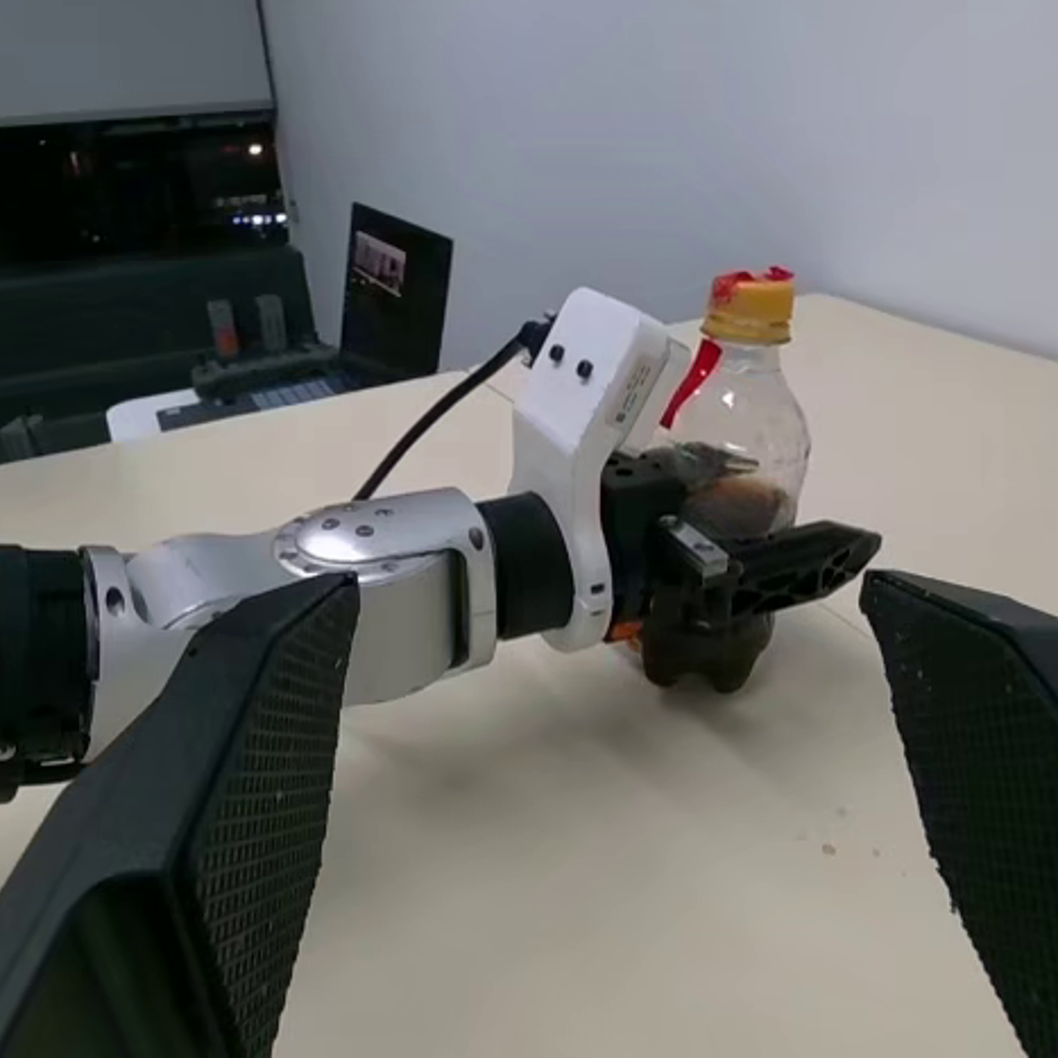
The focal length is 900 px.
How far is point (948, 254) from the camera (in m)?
0.76
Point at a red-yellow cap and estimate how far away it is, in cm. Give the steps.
Location: (748, 304)
Endpoints: (707, 306), (791, 306)
Size in the image = 791 - 707 = 84 px
Actual size ~ 2.9 cm
Depth = focal length * actual size / size in the image = 900 * 2.9 / 84 = 31.1 cm
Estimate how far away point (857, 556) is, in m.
0.33
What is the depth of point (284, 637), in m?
0.08
